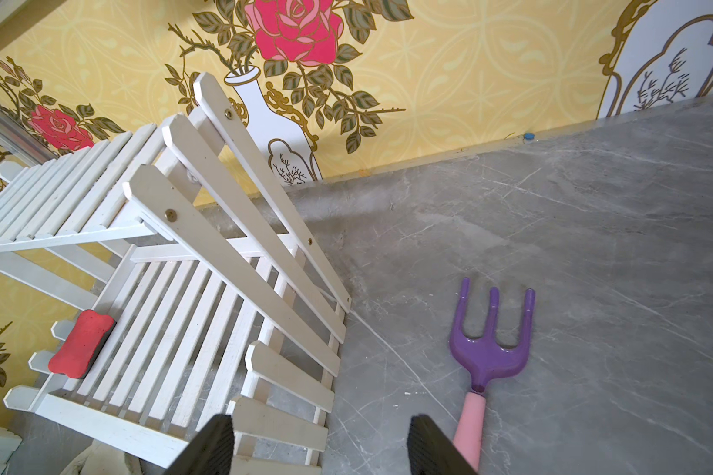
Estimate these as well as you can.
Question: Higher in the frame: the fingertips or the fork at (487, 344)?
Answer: the fork at (487, 344)

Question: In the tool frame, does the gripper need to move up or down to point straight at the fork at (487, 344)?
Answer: down

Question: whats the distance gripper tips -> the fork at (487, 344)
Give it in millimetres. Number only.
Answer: 281

